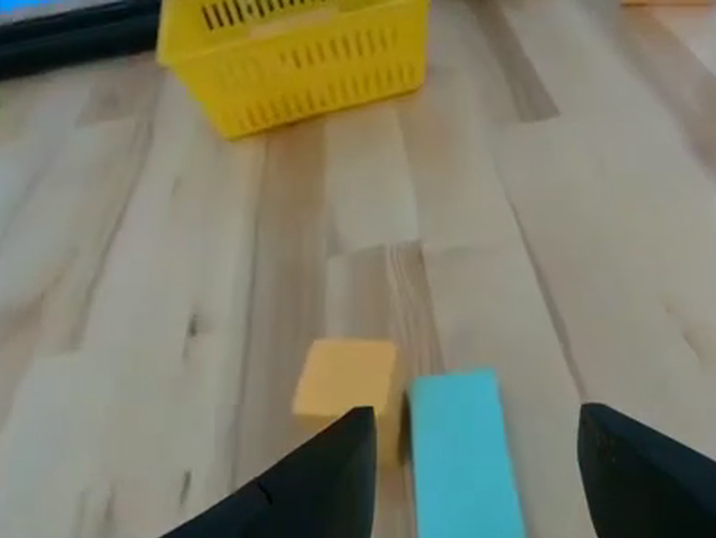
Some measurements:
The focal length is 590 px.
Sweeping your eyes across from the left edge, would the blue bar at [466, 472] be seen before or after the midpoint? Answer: After
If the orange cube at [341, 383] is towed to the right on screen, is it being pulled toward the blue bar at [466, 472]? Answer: Yes
